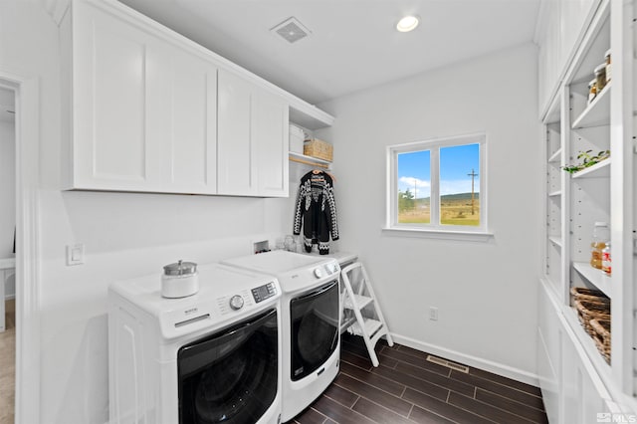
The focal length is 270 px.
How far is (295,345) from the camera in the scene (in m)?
1.73

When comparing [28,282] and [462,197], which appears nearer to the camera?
[28,282]

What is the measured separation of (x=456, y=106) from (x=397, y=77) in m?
0.63

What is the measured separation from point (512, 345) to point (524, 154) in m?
1.52

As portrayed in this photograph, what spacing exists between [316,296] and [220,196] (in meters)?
1.15

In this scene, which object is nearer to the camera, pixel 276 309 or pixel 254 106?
pixel 276 309

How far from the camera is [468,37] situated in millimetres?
2006

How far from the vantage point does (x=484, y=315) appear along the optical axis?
2.26m

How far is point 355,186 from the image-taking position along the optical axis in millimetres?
2961

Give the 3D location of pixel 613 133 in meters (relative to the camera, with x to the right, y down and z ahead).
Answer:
(0.87, -0.23, 0.79)

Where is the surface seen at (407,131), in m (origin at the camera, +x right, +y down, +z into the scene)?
(0.87, -0.79, 2.64)

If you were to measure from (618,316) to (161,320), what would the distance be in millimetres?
1514

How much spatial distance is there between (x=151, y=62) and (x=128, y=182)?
2.35 ft

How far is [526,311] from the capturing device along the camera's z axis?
210 cm

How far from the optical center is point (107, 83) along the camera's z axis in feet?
4.55

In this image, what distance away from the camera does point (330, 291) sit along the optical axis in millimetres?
2039

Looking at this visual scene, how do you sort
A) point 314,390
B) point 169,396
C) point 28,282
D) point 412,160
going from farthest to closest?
point 412,160
point 314,390
point 28,282
point 169,396

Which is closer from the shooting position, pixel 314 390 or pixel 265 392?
pixel 265 392

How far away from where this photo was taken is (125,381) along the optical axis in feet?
4.35

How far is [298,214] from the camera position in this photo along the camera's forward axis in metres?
2.99

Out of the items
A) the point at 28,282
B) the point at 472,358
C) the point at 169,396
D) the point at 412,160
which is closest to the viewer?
the point at 169,396

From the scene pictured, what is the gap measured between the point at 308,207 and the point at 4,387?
8.61 ft

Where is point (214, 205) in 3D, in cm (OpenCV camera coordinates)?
(-86, -5, 223)
